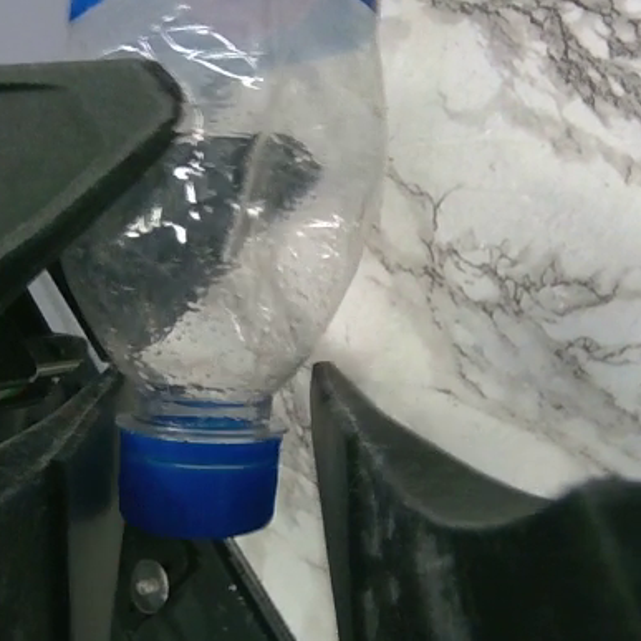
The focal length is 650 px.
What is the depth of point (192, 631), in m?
0.363
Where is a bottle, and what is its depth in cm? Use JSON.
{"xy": [207, 280], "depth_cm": 10.5}
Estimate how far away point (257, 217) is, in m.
0.105
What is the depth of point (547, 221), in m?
0.299
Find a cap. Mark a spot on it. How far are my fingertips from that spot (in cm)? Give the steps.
Where the fingertips would meet: pixel (223, 378), depth ≈ 14.9 cm
Cap: pixel (183, 487), depth ≈ 10.8 cm
Forward = object depth - fingertip depth = 10.8 - 14.9 = -4.1 cm
Right of the fingertips ≈ -0.5 cm
Down from the fingertips ≈ 1.3 cm
Straight-line distance = √(forward² + right² + down²) = √((-4.1)² + (-0.5)² + 1.3²) = 4.3 cm
